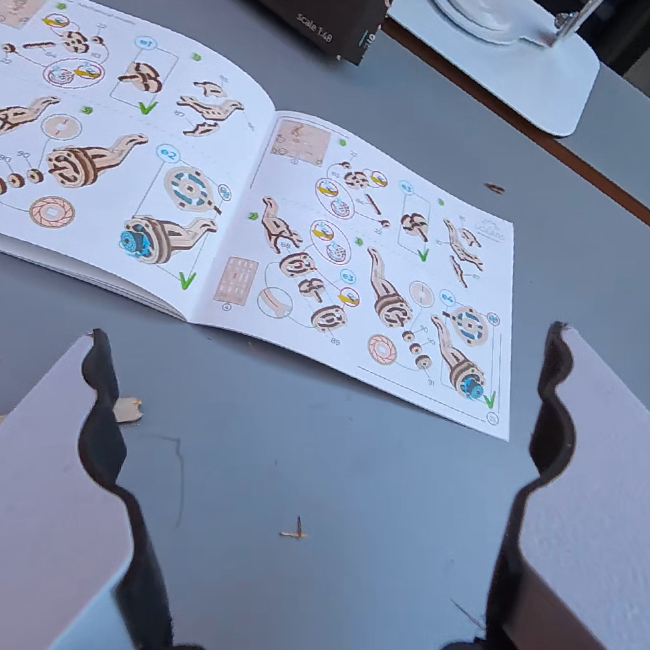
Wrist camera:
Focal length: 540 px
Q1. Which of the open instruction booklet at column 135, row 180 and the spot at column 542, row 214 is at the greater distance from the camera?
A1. The spot at column 542, row 214.

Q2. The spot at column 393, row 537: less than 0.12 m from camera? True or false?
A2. False.

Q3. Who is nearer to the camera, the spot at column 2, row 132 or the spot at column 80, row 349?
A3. The spot at column 80, row 349.

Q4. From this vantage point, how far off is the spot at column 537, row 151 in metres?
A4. 0.375 m.

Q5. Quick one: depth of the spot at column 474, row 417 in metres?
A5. 0.242 m.

